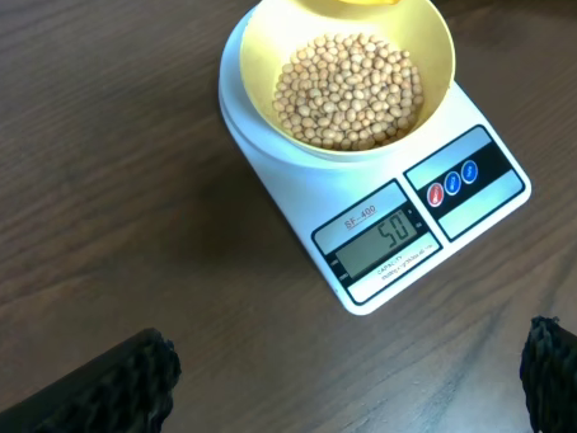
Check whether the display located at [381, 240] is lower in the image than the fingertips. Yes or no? no
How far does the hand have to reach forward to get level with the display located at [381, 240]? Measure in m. 0.159 meters
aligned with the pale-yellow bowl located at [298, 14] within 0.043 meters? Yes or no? no
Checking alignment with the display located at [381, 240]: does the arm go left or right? right
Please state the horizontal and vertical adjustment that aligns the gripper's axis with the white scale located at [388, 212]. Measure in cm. right: 2.5 centimeters and down: 5.1 centimeters
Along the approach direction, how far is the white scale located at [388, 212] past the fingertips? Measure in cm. 16.9 centimeters
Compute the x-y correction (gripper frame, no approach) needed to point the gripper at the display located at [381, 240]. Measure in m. right: 0.021 meters and down: 0.066 meters
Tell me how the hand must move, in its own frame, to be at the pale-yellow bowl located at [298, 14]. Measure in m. left: 0.032 meters, up: 0.066 meters and forward: 0.213 meters
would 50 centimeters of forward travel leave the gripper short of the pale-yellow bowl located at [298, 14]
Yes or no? no
